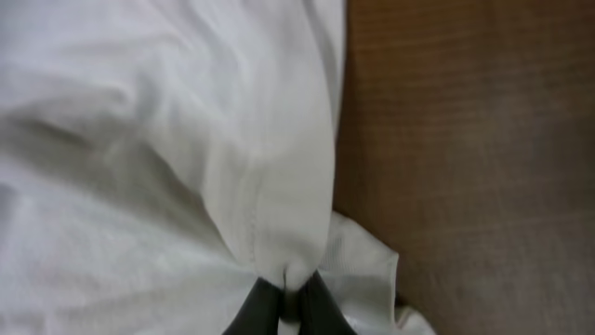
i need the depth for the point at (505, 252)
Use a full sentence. From where the picture was taken, the point at (505, 252) is about 0.094 meters away.
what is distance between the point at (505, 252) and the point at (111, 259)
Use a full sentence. The real-world distance between the point at (505, 252) and the point at (111, 259) is approximately 0.128 meters.
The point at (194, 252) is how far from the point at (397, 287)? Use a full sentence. The point at (397, 287) and the point at (194, 252) are 0.065 meters apart.
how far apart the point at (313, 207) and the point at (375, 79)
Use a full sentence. Between the point at (313, 207) and the point at (375, 79), the distance is 0.043 meters.
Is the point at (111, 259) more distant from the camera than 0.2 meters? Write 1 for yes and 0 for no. 0
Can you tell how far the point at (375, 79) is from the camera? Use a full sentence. From the lens, the point at (375, 79) is about 0.091 meters away.
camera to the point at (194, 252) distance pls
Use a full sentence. The range from the camera to the point at (194, 252) is 0.095 meters.
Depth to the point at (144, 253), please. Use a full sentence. The point at (144, 253) appears at a camera distance of 0.098 meters.
